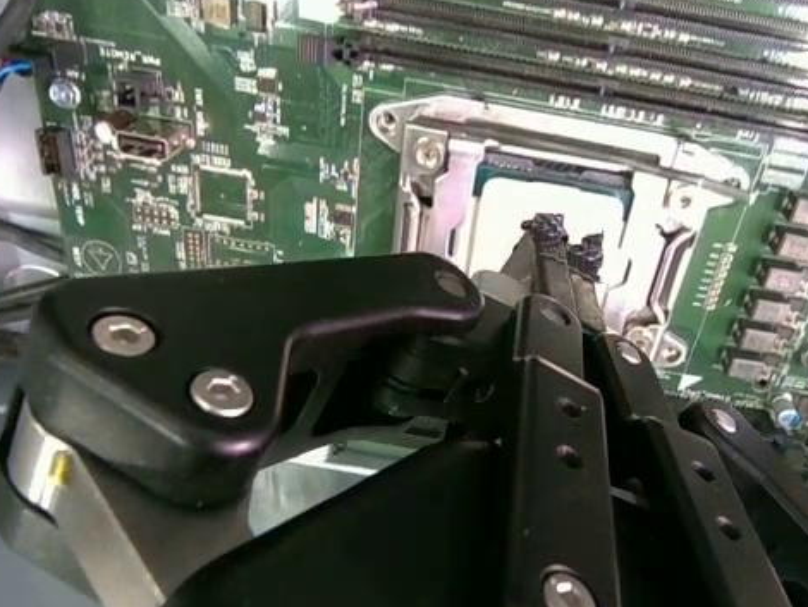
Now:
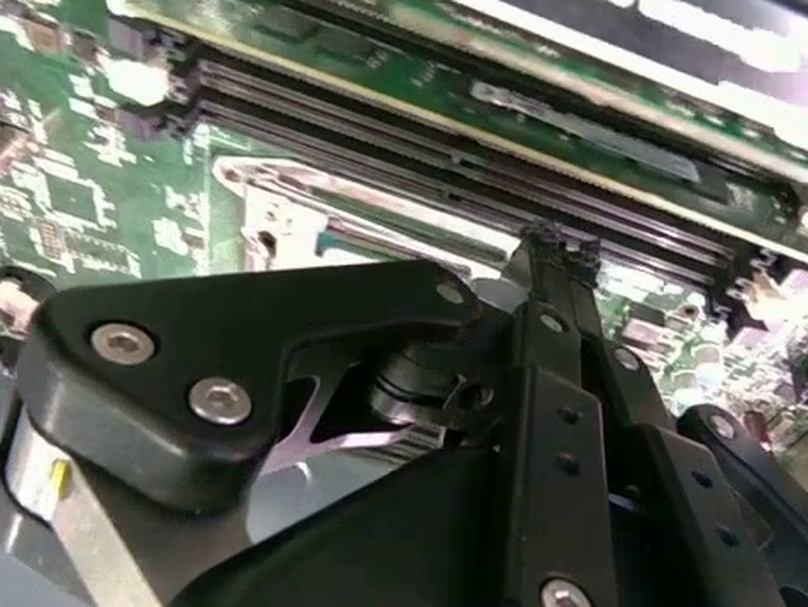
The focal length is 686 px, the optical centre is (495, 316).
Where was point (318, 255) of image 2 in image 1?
[476, 194]
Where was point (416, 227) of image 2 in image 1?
[572, 146]
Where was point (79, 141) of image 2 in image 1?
[238, 125]
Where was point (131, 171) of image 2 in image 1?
[285, 147]
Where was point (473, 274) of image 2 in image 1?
[632, 182]
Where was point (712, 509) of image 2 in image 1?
on the gripper
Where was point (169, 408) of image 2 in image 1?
on the gripper
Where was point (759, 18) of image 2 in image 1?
out of view
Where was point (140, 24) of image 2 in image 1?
out of view
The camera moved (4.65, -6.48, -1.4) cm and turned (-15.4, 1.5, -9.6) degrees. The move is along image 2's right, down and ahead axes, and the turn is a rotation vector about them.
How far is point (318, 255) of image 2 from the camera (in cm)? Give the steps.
In image 1: (476, 194)
Lens distortion: small
Corrected for the turn = (476, 194) rotated by (15.4, -1.5, 9.6) degrees = (494, -13)
Parallax in y = -13 - 255 = -268 px
Pixels from centre = -13 - 316 = -329 px
Depth = (focal length * move down - pixels from centre * move ahead) / parallax = (686 * (-6.48) - (-329) * (-1.4)) / (-268) = (-4445.28 - 460.6) / (-268) = -4905.88 / (-268) = 18.3 cm
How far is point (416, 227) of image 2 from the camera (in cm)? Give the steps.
In image 1: (572, 146)
Lens distortion: small
Corrected for the turn = (572, 146) rotated by (15.4, -1.5, 9.6) degrees = (608, -51)
Parallax in y = -51 - 227 = -278 px
Pixels from centre = -51 - 316 = -367 px
Depth = (focal length * move down - pixels from centre * move ahead) / parallax = (686 * (-6.48) - (-367) * (-1.4)) / (-278) = (-4445.28 - 513.8) / (-278) = -4959.08 / (-278) = 17.8 cm
